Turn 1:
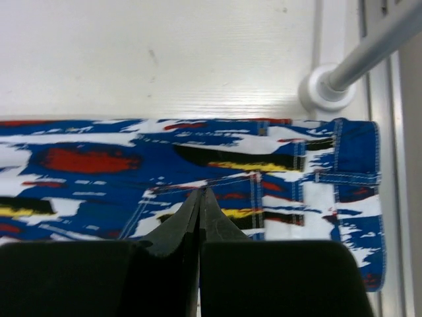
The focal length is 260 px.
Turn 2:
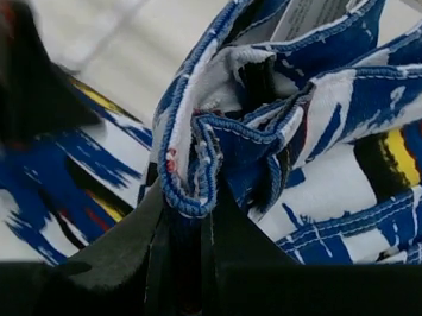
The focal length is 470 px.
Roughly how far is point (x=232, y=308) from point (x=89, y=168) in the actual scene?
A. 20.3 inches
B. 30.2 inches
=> A.
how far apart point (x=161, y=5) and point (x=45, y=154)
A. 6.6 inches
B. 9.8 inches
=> B.
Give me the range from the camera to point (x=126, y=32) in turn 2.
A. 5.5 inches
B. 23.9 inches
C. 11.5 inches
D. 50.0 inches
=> B.
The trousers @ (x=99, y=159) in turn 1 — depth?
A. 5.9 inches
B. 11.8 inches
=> B.
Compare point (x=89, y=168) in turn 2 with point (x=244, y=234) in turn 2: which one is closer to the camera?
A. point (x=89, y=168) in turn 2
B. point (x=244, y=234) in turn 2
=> B.
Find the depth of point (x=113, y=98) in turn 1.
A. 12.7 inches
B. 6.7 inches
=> A.
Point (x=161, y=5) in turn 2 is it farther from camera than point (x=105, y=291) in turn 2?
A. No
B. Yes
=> B.
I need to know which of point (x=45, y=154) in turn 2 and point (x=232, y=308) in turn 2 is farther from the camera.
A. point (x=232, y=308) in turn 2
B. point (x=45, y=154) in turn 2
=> B.
